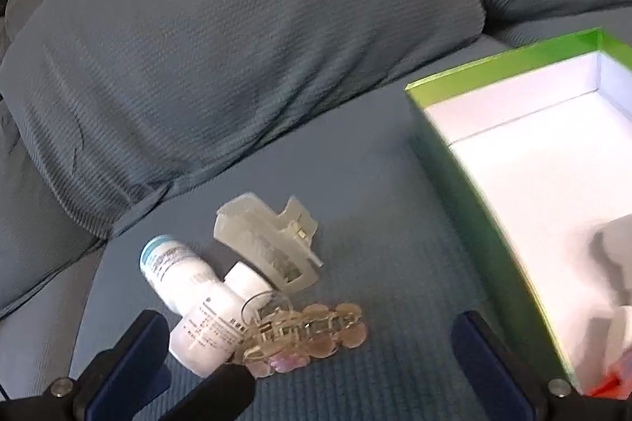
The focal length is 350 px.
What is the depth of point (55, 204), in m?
0.44
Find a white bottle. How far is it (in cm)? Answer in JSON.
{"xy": [207, 334], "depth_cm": 21.4}
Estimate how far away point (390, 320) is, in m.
0.21
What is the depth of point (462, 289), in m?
0.20
